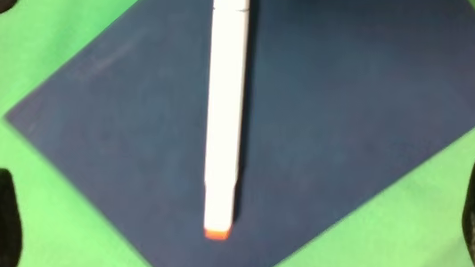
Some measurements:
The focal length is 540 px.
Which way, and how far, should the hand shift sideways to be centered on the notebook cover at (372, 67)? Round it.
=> Right 0.07 m.
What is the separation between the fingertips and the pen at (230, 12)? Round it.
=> 0.14 m.
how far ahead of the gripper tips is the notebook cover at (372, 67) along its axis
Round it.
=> 0.15 m.
